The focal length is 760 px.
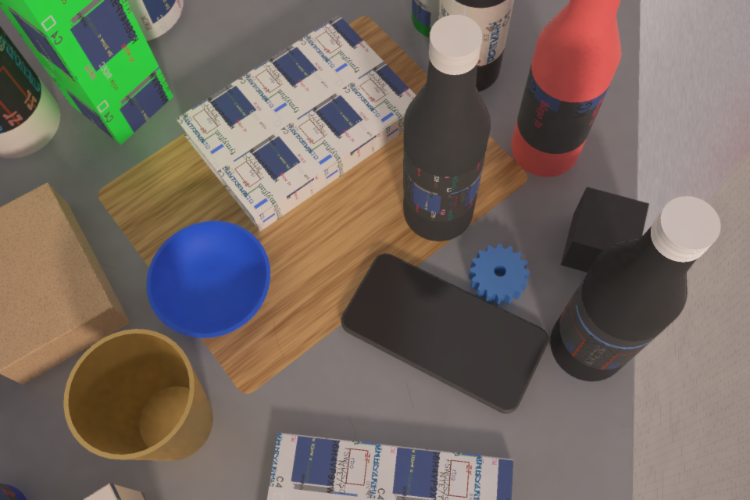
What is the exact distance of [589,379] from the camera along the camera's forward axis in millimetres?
584

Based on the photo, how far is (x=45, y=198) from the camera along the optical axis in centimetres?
61.9

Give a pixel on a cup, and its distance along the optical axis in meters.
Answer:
(137, 399), 0.577 meters

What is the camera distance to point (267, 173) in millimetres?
638

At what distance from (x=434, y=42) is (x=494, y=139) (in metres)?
0.251

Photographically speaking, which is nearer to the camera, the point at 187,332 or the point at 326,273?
the point at 187,332

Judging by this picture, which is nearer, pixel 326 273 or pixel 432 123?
pixel 432 123

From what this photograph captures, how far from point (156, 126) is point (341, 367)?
283mm

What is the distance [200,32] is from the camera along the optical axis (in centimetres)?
73.2

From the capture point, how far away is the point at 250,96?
2.193 ft

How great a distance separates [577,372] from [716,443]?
0.518m

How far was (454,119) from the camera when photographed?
1.595ft

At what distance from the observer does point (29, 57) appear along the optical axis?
727mm

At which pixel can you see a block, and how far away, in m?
(601,226), 0.586 m

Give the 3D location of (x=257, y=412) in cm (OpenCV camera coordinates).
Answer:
(-9.1, 12.6, 58.9)

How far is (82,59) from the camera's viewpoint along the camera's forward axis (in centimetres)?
58.5

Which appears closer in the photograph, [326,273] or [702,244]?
[702,244]

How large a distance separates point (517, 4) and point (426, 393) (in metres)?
0.388

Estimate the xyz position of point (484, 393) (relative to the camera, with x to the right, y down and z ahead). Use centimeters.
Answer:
(8.4, 11.0, 58.1)
